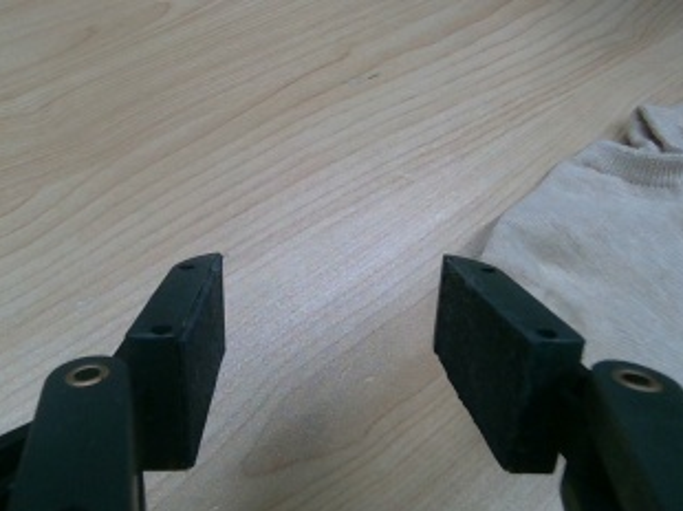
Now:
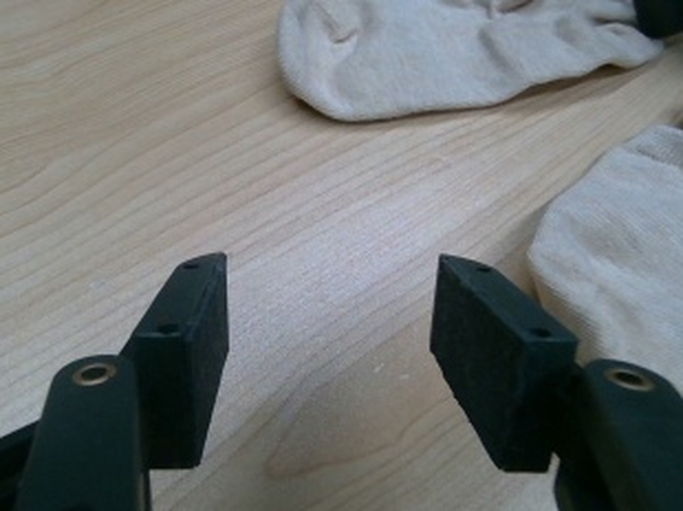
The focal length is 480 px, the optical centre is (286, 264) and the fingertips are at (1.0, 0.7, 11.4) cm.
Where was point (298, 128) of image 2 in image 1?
[271, 152]
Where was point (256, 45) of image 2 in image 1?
[231, 74]
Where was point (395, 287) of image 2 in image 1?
[362, 296]
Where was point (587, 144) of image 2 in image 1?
[539, 158]
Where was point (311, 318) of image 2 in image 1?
[283, 327]
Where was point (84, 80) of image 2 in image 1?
[70, 111]
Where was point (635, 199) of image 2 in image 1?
[580, 209]
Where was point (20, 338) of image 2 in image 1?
[14, 355]
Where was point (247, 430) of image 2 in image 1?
[225, 433]
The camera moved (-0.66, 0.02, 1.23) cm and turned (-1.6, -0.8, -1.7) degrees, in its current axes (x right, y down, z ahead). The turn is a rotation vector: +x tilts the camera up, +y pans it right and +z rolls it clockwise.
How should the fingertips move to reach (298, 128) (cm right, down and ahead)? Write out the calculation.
Same point in image 1: (271, 152)
Lens distortion: small
Corrected for the turn = (271, 152) rotated by (1.6, 0.8, 1.7) degrees = (281, 138)
Disparity in x = 281 - 298 = -17 px
Pixels from centre = 281 - 286 = -5 px
Depth = (focal length * move right - pixels from centre * move ahead) / disparity = (480 * (-0.66) - (-5) * 1.23) / (-17) = (-316.8 - (-6.15)) / (-17) = -310.65 / (-17) = 18.3 cm
Right of the camera = (x - centre x) * depth / focal length = (298 - 286) * 18.3 / 480 = 0.5 cm
Down from the camera = (y - centre y) * depth / focal length = (128 - 264) * 18.3 / 480 = -5.2 cm
From the fingertips = (right, down, depth) - fingertips = (0.5, -5.2, 18.3) - (1.0, 0.7, 11.4) = (-0.5, -5.9, 6.9) cm
Between the fingers? no
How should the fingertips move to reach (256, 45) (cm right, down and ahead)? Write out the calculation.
Same point in image 1: (231, 74)
Lens distortion: small
Corrected for the turn = (231, 74) rotated by (1.6, 0.8, 1.7) degrees = (243, 57)
Disparity in x = 243 - 256 = -13 px
Pixels from centre = 243 - 286 = -43 px
Depth = (focal length * move right - pixels from centre * move ahead) / disparity = (480 * (-0.66) - (-43) * 1.23) / (-13) = (-316.8 - (-52.89)) / (-13) = -263.91 / (-13) = 20.3 cm
Right of the camera = (x - centre x) * depth / focal length = (256 - 286) * 20.3 / 480 = -1.3 cm
Down from the camera = (y - centre y) * depth / focal length = (45 - 264) * 20.3 / 480 = -9.3 cm
From the fingertips = (right, down, depth) - fingertips = (-1.3, -9.3, 20.3) - (1.0, 0.7, 11.4) = (-2.3, -10.0, 8.9) cm
Between the fingers? no
